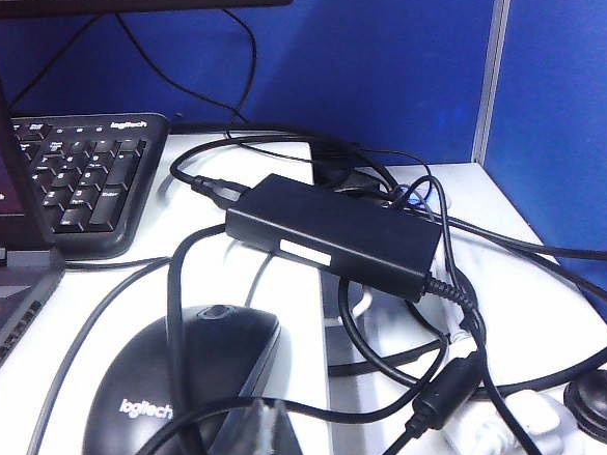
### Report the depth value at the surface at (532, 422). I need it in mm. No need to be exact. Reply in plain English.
Approximately 199mm.

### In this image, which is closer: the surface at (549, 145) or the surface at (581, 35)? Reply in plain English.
The surface at (581, 35) is closer.

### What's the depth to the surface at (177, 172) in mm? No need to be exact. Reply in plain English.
Its depth is about 360mm.

